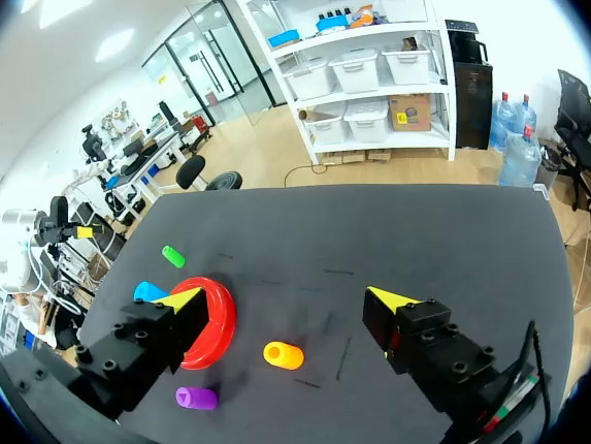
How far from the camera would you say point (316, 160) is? 171.4 cm.
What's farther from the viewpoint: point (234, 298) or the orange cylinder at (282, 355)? Point (234, 298).
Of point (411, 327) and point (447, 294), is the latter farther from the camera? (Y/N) Y.
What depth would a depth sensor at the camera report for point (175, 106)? 353.9 cm.
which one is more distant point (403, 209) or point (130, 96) Point (130, 96).
